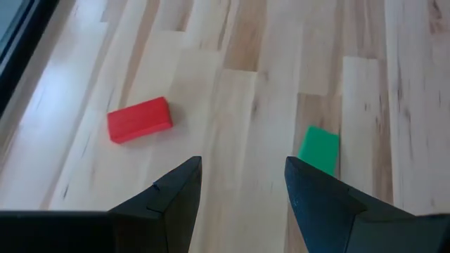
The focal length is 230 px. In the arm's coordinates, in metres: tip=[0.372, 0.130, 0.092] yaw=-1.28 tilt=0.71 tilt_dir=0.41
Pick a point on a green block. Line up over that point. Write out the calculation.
Green block: at (319, 148)
Spot straight below the gripper: (250, 189)
Gap right in the image ≈ 0.063 m
Gap up in the image ≈ 0.033 m
Image right, in the arm's axes = (cos(yaw), sin(yaw)) = (cos(-1.28), sin(-1.28)) = (0.287, -0.958)
Image up, in the arm's axes = (-sin(yaw), cos(yaw)) = (0.958, 0.287)
Move = gap right × image right + gap up × image up = 0.063 × (0.287, -0.958) + 0.033 × (0.958, 0.287) = (0.050, -0.051) m
Goal = tip + move = (0.372, 0.130) + (0.050, -0.051) = (0.422, 0.079) m
Distance to move = √(0.050² + (-0.051)²) = 0.071 m
Lined up already (within 0.02 m)? 0.071 ≥ 0.02, so no
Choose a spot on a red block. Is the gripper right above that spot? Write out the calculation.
Red block: at (139, 120)
Spot straight below the gripper: (250, 189)
Gap right in the image ≈ -0.106 m
Gap up in the image ≈ 0.064 m
Image right, in the arm's axes = (cos(yaw), sin(yaw)) = (cos(-1.28), sin(-1.28)) = (0.287, -0.958)
Image up, in the arm's axes = (-sin(yaw), cos(yaw)) = (0.958, 0.287)
Move = gap right × image right + gap up × image up = -0.106 × (0.287, -0.958) + 0.064 × (0.958, 0.287) = (0.031, 0.120) m
Goal = tip + move = (0.372, 0.130) + (0.031, 0.120) = (0.403, 0.250) m
Distance to move = √(0.031² + 0.120²) = 0.124 m
Lined up (within 0.02 m)? 0.124 ≥ 0.02, so no
